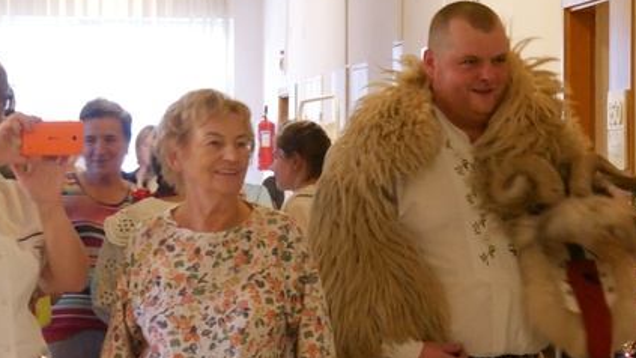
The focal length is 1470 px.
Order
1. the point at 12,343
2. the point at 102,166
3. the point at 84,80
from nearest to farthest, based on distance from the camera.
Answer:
the point at 12,343
the point at 102,166
the point at 84,80

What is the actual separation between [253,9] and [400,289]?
15172 mm

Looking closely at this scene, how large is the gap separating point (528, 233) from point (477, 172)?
0.18 meters

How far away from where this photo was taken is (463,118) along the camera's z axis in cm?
329

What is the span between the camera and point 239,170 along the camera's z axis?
9.40 feet

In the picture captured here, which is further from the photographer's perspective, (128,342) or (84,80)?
(84,80)

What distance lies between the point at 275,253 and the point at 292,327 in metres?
0.15

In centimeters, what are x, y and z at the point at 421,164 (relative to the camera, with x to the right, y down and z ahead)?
(23, -3, 319)

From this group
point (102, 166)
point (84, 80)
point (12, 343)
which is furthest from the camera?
point (84, 80)

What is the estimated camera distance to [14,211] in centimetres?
299

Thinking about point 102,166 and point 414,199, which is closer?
point 414,199

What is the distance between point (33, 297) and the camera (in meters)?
3.02

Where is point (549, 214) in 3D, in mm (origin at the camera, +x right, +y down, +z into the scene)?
(500, 76, 3144)

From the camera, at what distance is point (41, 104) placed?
1818cm

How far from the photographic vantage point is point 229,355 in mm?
2752

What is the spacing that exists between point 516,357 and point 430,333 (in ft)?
0.68

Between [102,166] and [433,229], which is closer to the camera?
[433,229]

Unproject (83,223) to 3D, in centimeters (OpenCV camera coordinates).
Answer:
(-64, 12, 407)

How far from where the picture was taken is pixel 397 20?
11.3m

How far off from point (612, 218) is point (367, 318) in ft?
1.86

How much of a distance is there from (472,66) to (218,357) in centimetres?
90

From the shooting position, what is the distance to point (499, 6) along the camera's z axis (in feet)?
29.7

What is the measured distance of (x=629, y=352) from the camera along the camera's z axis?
4.82 meters
